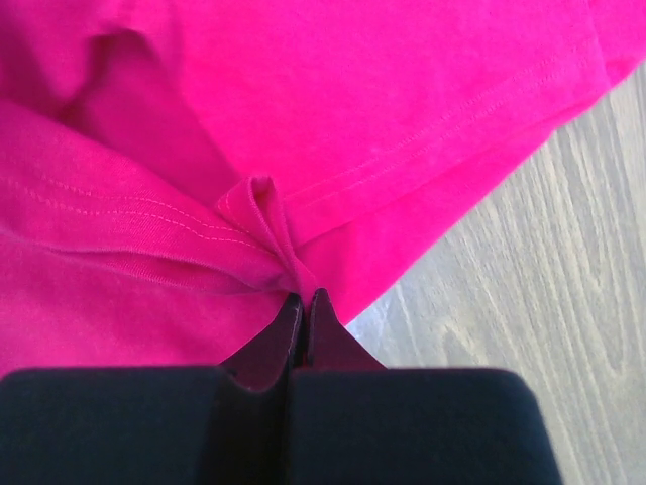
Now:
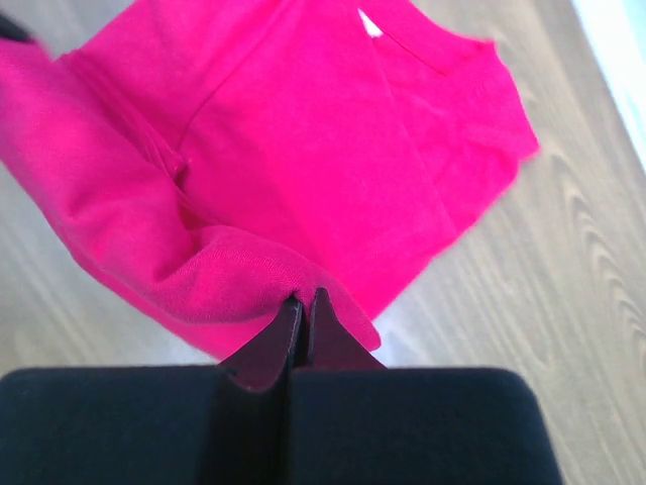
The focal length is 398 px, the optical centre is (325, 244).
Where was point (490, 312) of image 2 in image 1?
[568, 312]
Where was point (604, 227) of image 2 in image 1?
out of view
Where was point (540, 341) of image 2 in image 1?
[617, 345]
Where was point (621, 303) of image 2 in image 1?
out of view
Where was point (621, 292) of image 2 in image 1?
out of view
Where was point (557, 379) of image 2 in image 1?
[625, 387]
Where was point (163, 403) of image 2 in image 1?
on the gripper
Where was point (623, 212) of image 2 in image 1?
out of view
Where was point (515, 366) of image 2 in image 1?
[583, 373]
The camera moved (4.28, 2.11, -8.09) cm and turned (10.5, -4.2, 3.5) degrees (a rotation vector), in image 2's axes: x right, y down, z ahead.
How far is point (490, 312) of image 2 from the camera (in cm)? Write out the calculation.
Match in image 1: (568, 312)
Lens distortion: small
With the camera's turn undone = (568, 312) rotated by (-10.5, 4.2, -3.5) degrees = (630, 378)
Parallax in x = 630 − 490 = 140 px
Pixels from centre = 630 − 325 = 305 px
Depth = (focal length × move right − pixels from centre × move ahead) ÷ parallax = (398 × 4.28 − 305 × (-8.09)) ÷ 140 = (1703.44 − (-2467.45)) ÷ 140 = 4170.89 ÷ 140 = 29.8 cm
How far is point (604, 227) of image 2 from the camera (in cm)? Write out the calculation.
Match in image 1: out of view, so can't triangulate
Depth ≈ 30.0 cm
